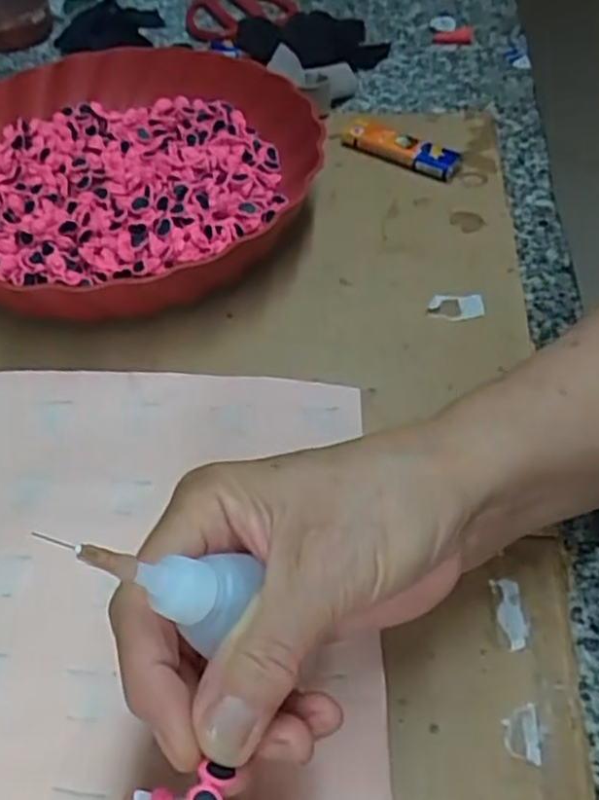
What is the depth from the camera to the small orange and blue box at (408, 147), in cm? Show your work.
Edge pixels: (345, 128), (458, 169)
Real size across the line of sight ≈ 7.6 cm
Size in pixels = √((458 − 345)² + (169 − 128)²) = 120 px
Focal length ≈ 770 px
Distance = focal length × real size / size in pixels = 770 × 7.6 / 120 = 48.8 cm
